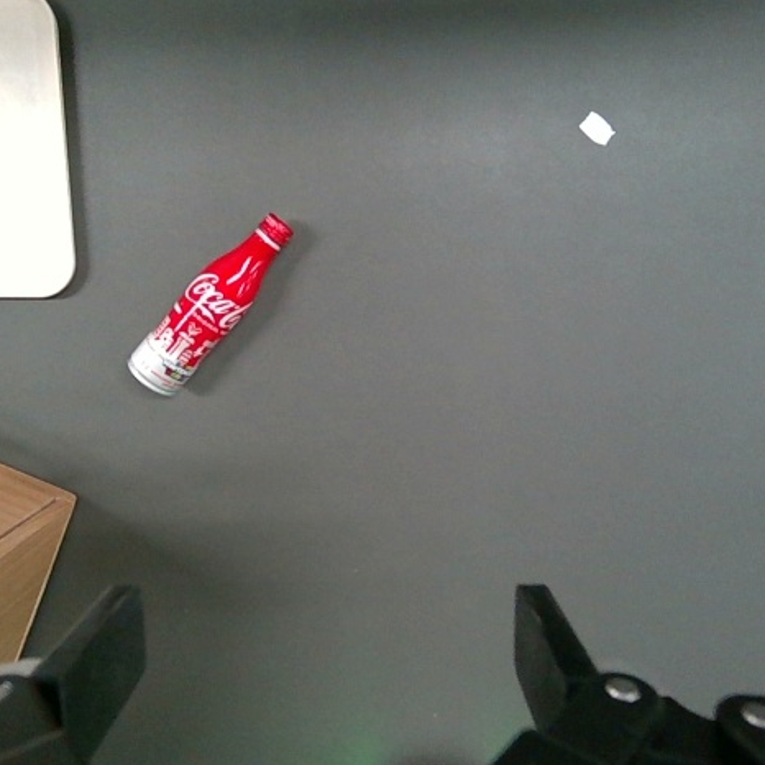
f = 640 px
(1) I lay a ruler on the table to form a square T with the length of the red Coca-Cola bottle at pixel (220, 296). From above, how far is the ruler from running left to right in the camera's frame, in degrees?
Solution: 47
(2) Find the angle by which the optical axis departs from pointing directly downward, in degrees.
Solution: 10
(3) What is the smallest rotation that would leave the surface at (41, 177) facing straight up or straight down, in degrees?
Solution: 1
